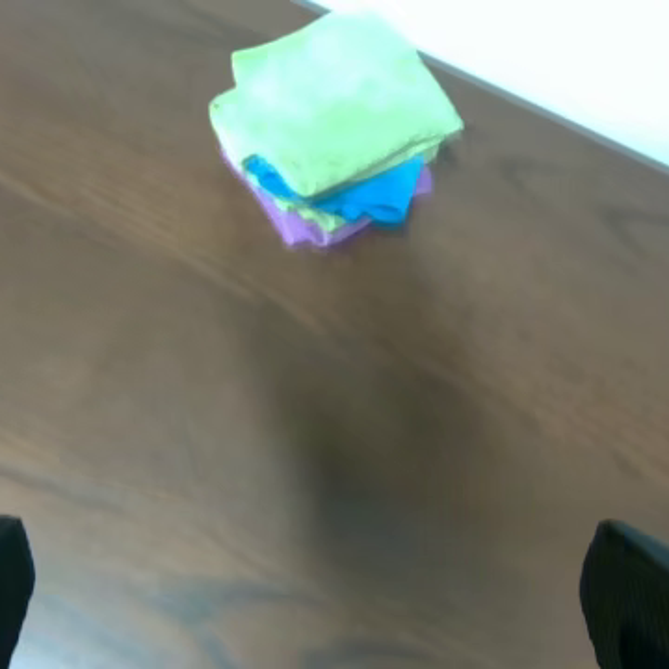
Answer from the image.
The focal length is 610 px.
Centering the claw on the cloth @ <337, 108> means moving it 2.6 centimeters right and 2.7 centimeters up.
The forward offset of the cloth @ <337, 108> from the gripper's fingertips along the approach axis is 40.2 centimeters.
